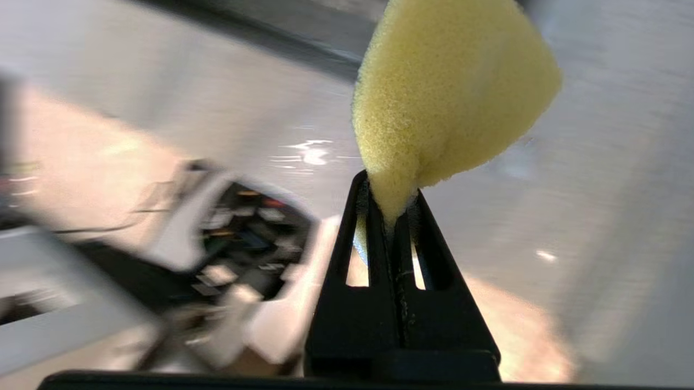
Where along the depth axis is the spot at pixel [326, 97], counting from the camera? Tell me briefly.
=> Close to 273 millimeters.
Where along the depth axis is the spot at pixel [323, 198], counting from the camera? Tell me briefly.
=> Close to 293 millimeters.
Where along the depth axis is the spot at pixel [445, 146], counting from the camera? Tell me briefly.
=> Close to 102 millimeters.
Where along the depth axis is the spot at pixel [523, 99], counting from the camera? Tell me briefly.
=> Close to 109 millimeters.
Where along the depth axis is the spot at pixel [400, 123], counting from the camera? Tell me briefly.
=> Close to 97 millimeters.
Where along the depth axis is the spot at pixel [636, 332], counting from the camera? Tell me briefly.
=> Close to 216 millimeters.
